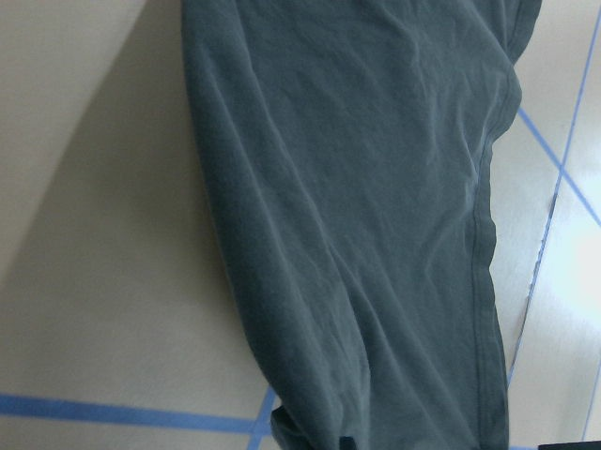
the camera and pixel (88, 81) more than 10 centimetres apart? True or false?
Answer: True
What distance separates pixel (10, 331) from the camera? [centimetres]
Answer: About 20.3 centimetres
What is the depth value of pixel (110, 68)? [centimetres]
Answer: About 22.2 centimetres
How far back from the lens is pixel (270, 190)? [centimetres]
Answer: About 24.6 centimetres
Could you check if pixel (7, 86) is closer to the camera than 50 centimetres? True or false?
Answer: True
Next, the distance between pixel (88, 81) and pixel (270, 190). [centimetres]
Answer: About 10.7 centimetres
